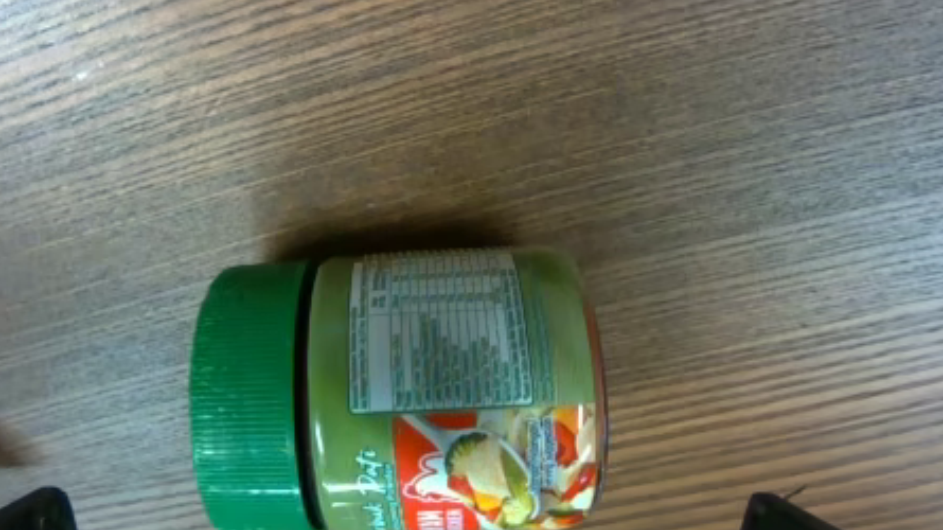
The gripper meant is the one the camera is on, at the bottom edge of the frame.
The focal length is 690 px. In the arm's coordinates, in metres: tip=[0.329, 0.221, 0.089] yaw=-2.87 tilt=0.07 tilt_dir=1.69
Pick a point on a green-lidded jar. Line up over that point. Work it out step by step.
Green-lidded jar: pixel (397, 395)
Going straight down, the gripper lands at: (409, 325)
Offset right in the image ≈ -0.003 m
Offset up in the image ≈ -0.010 m
Image right, in the arm's axes = (cos(yaw), sin(yaw)) = (cos(-2.87), sin(-2.87)) = (-0.963, -0.268)
Image up, in the arm's axes = (-sin(yaw), cos(yaw)) = (0.268, -0.963)
Move = offset right × image right + offset up × image up = -0.003 × (-0.963, -0.268) + (-0.010) × (0.268, -0.963) = (0.000, 0.010) m
New position = tip + move = (0.329, 0.221) + (0.000, 0.010) = (0.329, 0.231) m
Distance to move = √(0.000² + 0.010²) = 0.010 m
Lined up already (within 0.02 m)? 0.010 < 0.02, so yes
